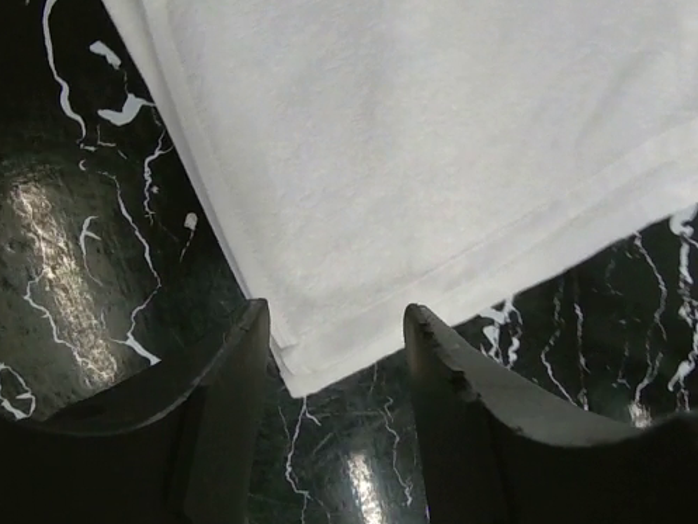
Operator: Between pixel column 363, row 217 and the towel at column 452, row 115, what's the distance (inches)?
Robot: 2.4
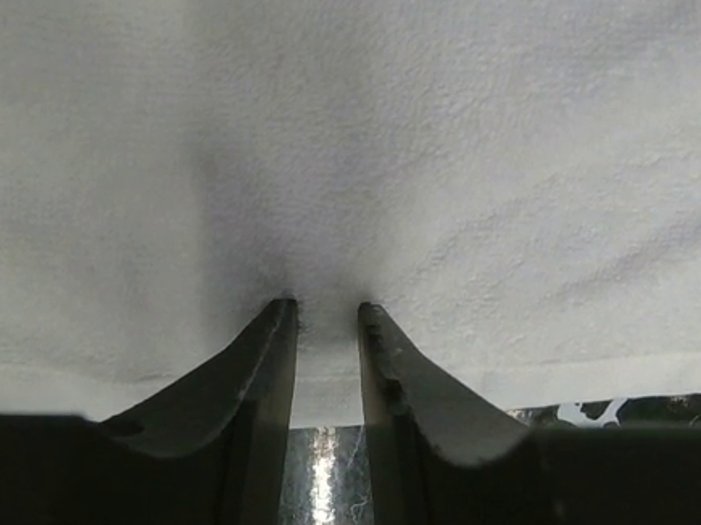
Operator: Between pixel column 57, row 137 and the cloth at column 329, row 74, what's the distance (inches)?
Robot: 2.2
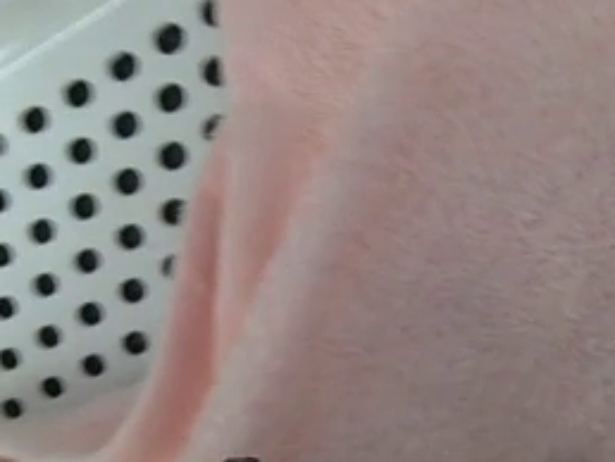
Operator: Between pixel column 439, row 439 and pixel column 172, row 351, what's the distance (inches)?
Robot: 2.4
